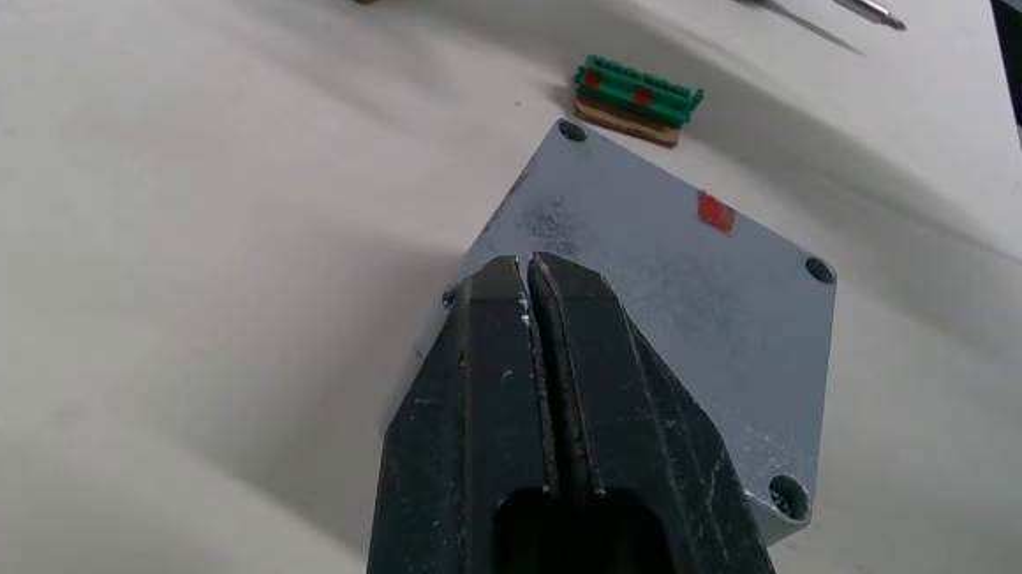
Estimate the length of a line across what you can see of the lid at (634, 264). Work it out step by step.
Physical span ≈ 7.9 cm
Edge pixels: (524, 171), (822, 423)
Span in pixels = sqrt((822 - 524)^2 + (423 - 171)^2) = 390 px
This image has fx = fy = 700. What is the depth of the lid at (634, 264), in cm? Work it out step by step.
Depth = focal length * physical span / span in pixels = 700 * 7.9 / 390 = 14.2 cm
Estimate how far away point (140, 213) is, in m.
0.181
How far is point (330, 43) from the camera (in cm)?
24.7
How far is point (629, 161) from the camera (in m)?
0.167
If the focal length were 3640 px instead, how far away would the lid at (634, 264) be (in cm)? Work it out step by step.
Depth = focal length * physical span / span in pixels = 3640 * 7.9 / 390 = 73.7 cm
